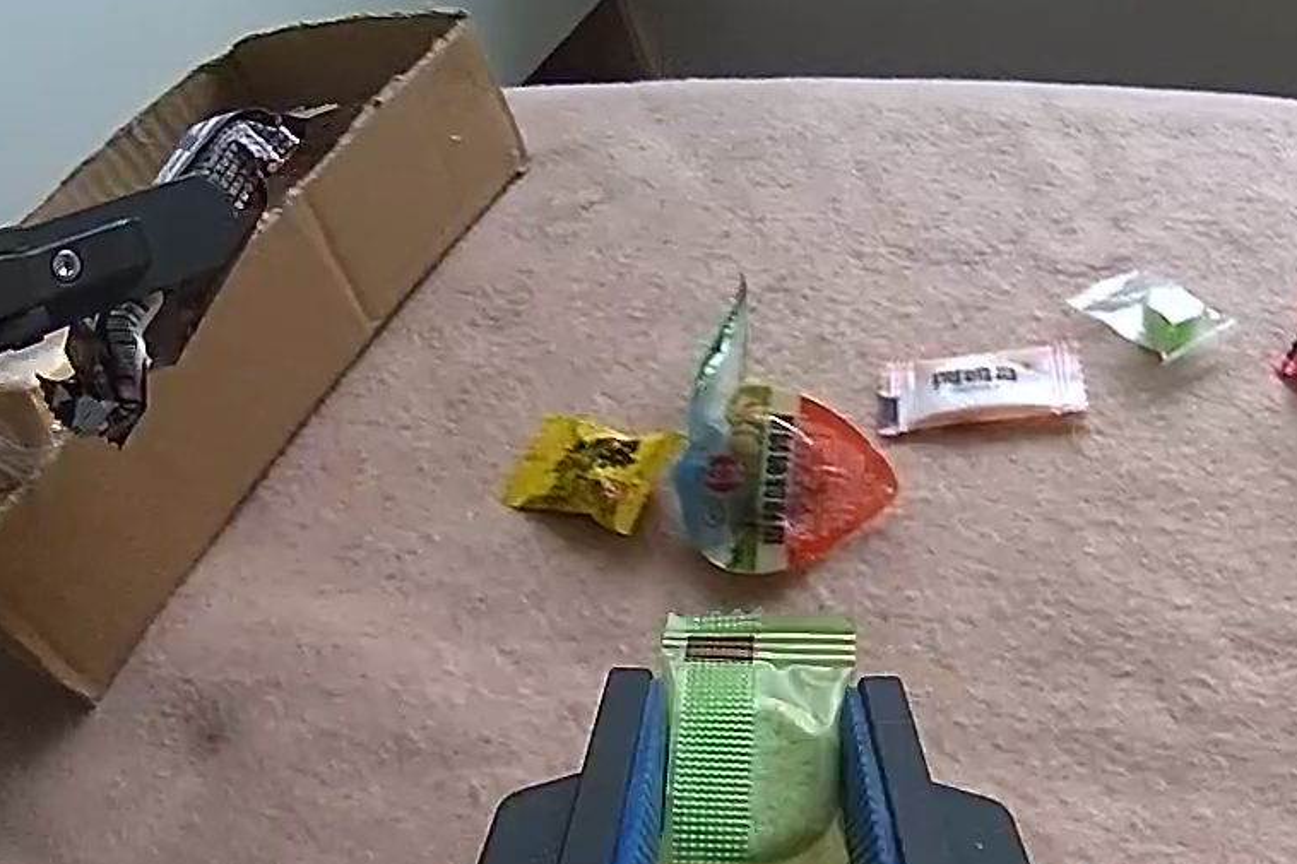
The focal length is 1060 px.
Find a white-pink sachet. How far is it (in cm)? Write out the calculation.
Location: (979, 389)
Edge pixels: (880, 400), (1085, 379)
Apparent size = sqrt((1085 - 880)**2 + (400 - 379)**2) = 206 px
Actual size ~ 5.0 cm
Depth = focal length * actual size / apparent size = 1060 * 5.0 / 206 = 25.7 cm
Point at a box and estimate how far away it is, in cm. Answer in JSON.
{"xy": [325, 283], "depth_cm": 30.1}
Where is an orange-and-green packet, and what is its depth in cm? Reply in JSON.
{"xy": [779, 479], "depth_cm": 22.7}
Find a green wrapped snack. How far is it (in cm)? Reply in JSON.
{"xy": [757, 796], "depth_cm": 11.3}
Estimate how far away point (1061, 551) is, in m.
0.215
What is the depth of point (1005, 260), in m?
0.278
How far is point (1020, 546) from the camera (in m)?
0.219
